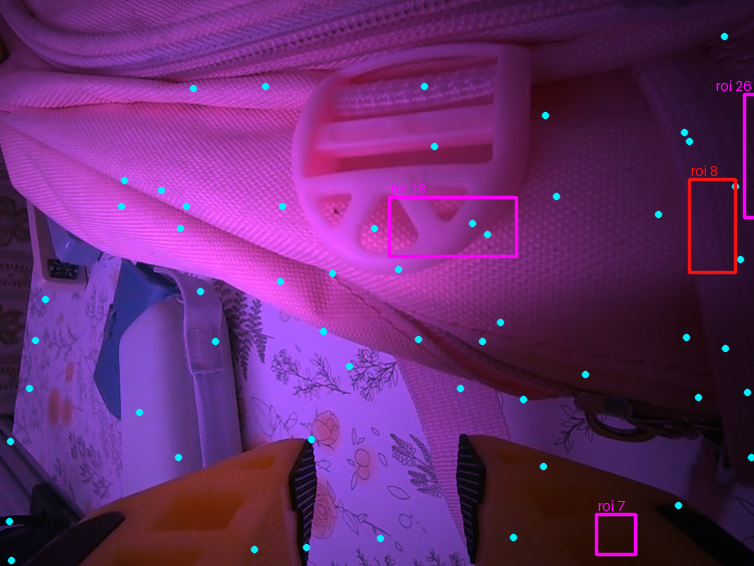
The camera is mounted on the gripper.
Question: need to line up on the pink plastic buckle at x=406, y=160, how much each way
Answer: Right: 0.1 inches; up: 2.3 inches

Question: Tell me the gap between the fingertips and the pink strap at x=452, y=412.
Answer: ~3.6 inches

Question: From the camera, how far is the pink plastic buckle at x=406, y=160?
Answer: ~3.0 inches

